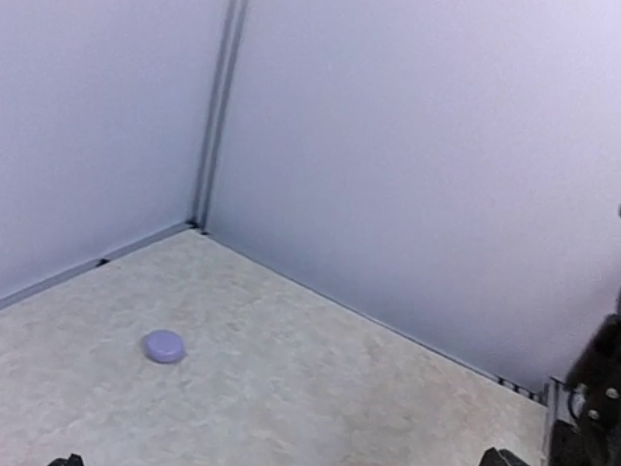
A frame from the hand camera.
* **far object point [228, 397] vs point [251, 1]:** Point [251, 1].
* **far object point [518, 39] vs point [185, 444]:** Point [518, 39].
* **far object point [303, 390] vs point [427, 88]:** Point [427, 88].
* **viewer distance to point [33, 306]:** 55 centimeters.
